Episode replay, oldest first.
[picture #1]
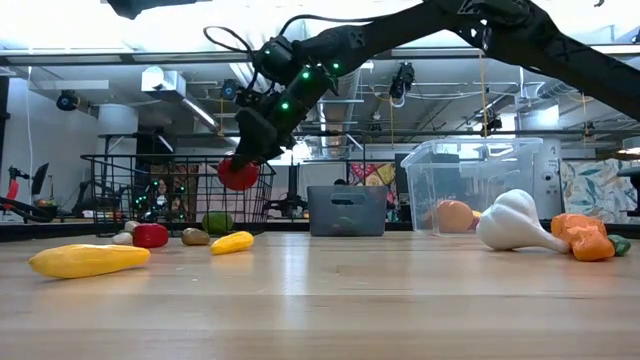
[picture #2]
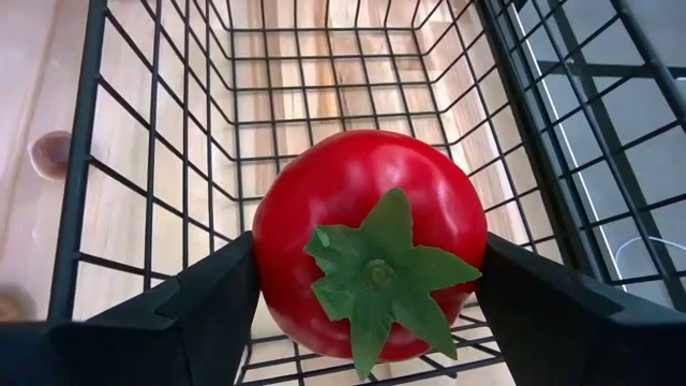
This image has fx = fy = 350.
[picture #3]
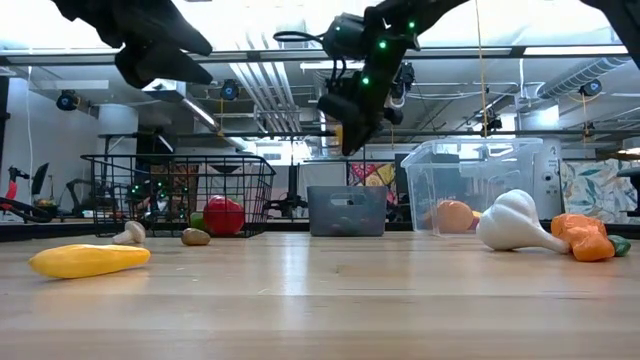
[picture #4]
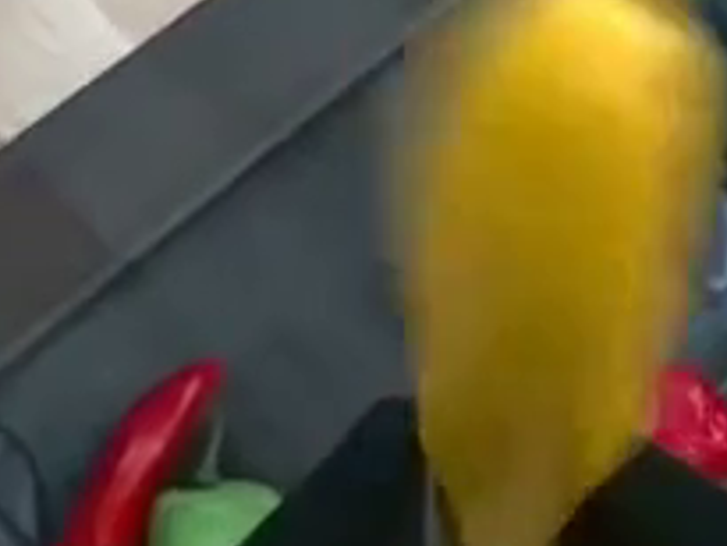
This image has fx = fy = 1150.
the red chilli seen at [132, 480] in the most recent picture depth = 0.224 m
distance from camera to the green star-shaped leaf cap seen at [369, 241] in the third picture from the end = 0.082 m
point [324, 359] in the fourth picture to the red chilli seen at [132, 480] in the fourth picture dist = 0.051 m
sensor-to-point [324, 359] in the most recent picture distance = 0.255 m
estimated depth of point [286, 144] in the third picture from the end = 0.245 m
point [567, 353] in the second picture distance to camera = 0.067 m
